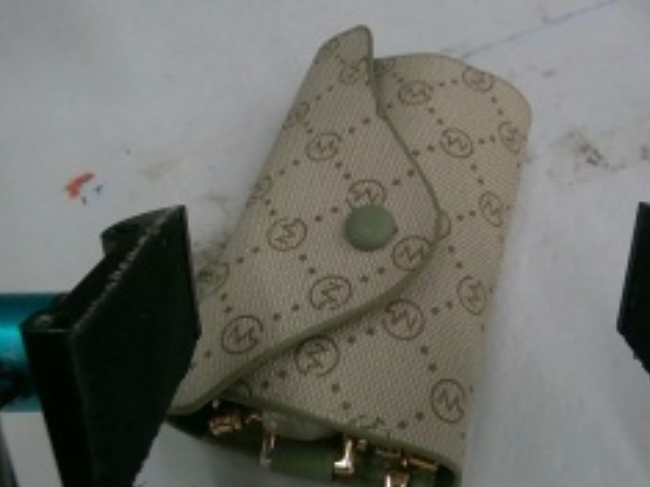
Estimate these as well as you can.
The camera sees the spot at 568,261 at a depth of 156 mm.
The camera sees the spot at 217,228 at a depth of 167 mm.
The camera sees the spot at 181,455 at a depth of 133 mm.
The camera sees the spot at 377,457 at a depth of 117 mm.
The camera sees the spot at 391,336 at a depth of 117 mm.
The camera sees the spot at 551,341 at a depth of 144 mm.
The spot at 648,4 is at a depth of 213 mm.
